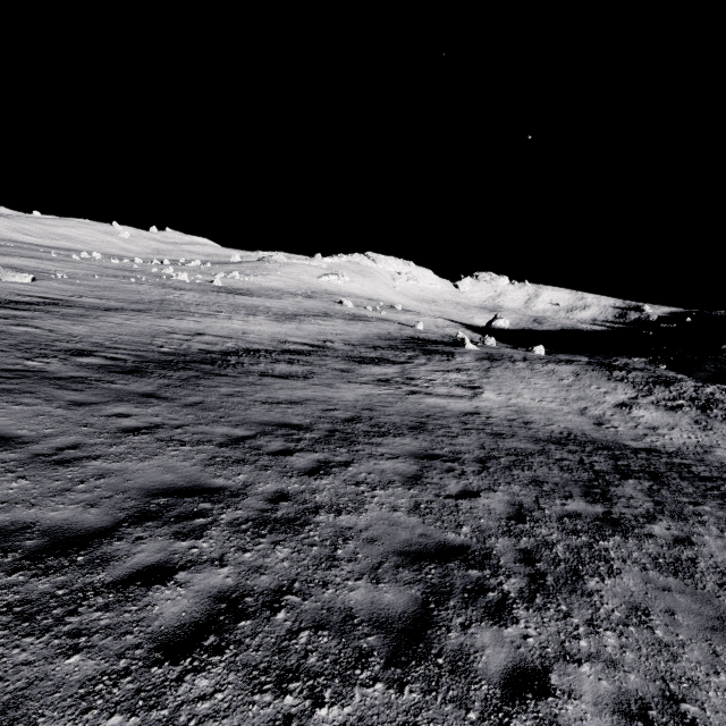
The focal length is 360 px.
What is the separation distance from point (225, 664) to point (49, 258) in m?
75.1

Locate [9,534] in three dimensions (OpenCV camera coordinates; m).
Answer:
(-4.23, 2.06, 4.34)

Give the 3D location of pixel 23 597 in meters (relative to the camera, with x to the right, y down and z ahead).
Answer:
(-3.33, 2.30, 3.56)

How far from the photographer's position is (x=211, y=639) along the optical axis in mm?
3457

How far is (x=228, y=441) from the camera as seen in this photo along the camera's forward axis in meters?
8.27

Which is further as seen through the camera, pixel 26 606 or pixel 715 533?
pixel 715 533

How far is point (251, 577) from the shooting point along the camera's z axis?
4312mm

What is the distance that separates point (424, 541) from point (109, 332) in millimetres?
20137

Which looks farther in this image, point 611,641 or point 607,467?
point 607,467

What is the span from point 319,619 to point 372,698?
921 millimetres

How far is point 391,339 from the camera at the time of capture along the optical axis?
36.9 metres

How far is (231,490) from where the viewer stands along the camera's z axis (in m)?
6.21

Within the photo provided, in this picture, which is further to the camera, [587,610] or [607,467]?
[607,467]

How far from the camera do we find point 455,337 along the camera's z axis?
48375mm

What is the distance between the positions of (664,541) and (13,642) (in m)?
9.62

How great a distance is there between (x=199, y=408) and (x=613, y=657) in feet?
32.2

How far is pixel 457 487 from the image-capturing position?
787 centimetres

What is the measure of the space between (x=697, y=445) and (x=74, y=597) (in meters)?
21.1

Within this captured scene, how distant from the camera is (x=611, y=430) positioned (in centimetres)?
1633

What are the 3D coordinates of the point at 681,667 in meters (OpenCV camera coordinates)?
(3.55, 3.40, 4.05)

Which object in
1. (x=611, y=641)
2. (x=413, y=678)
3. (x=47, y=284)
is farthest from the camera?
(x=47, y=284)

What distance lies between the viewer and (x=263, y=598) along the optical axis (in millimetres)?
4043

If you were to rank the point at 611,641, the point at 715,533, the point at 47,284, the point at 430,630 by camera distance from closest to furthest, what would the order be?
1. the point at 430,630
2. the point at 611,641
3. the point at 715,533
4. the point at 47,284
